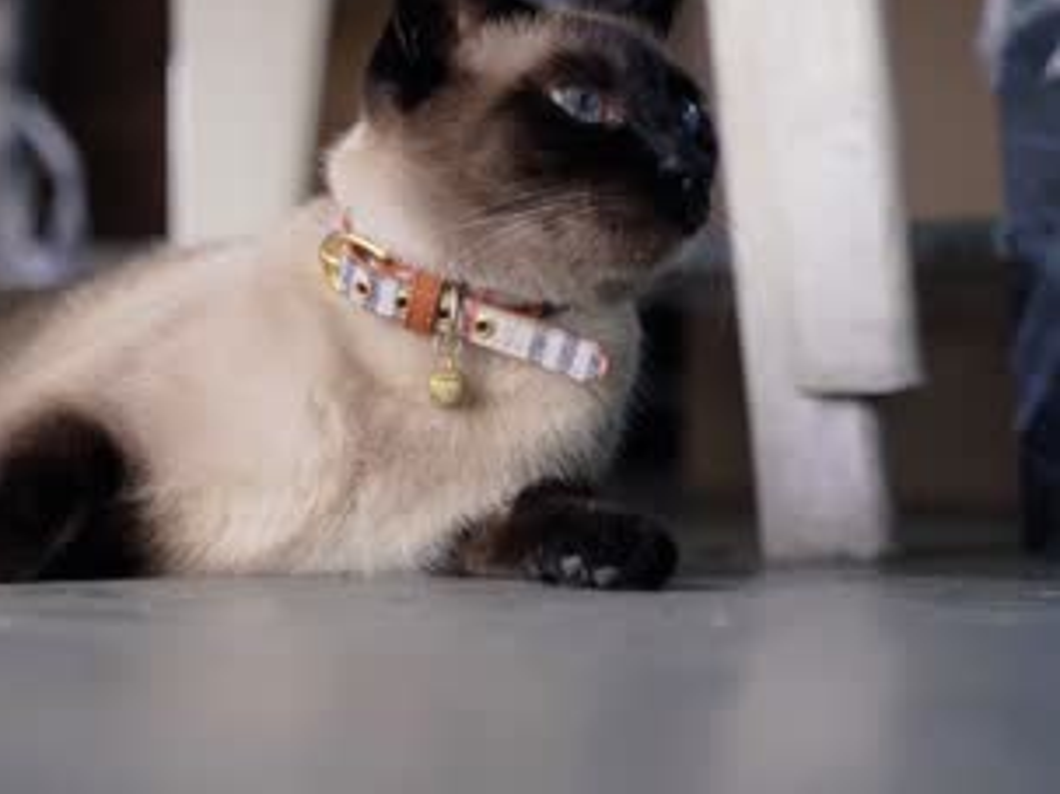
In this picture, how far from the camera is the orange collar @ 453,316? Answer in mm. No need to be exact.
Approximately 1044 mm
